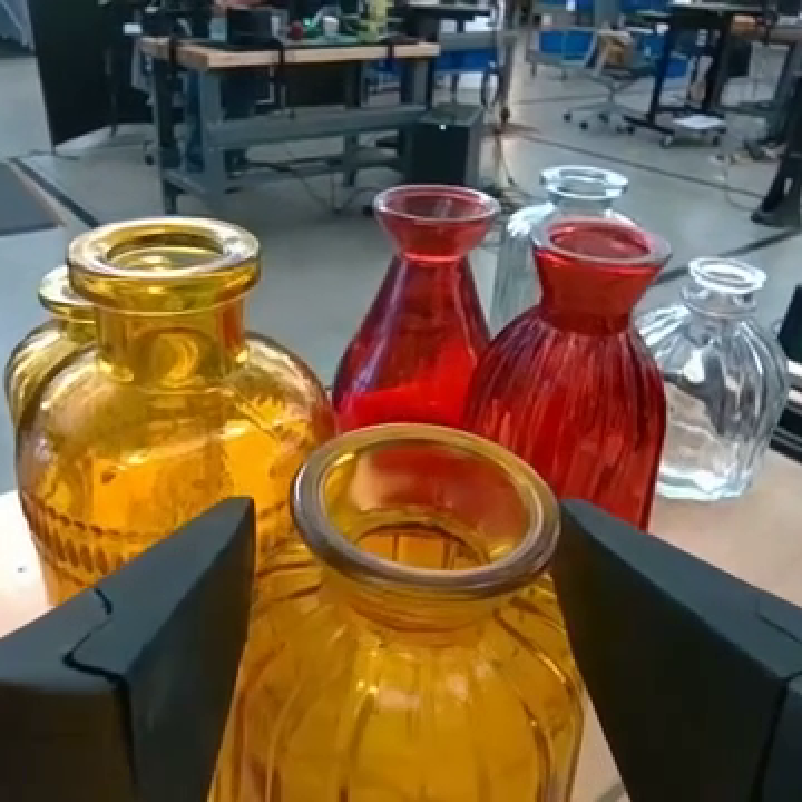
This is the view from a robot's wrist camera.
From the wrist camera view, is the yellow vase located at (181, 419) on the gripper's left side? yes
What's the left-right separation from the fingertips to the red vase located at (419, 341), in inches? Something like 0.6 inches right.
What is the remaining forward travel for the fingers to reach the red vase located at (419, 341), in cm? Roughly 14.5 centimetres ahead of the tips.
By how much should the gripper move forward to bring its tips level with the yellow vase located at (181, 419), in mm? Close to 32 millimetres.
